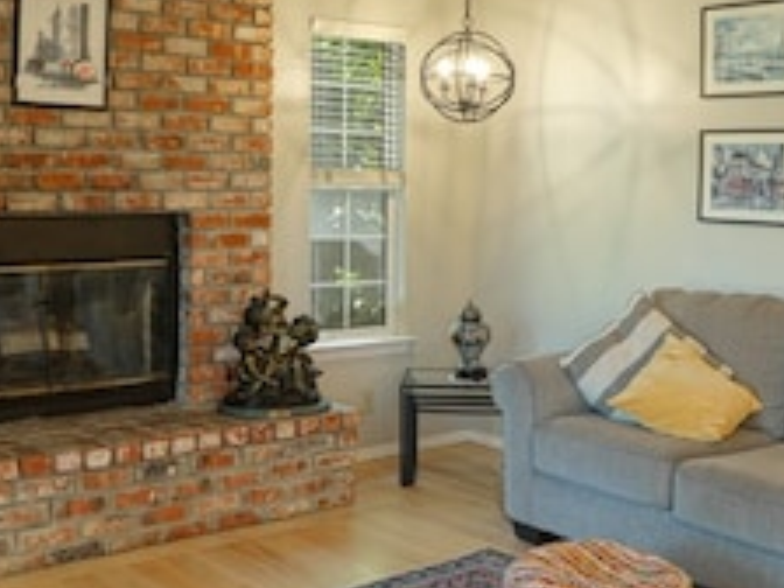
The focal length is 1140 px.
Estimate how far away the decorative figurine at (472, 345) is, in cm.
539.1
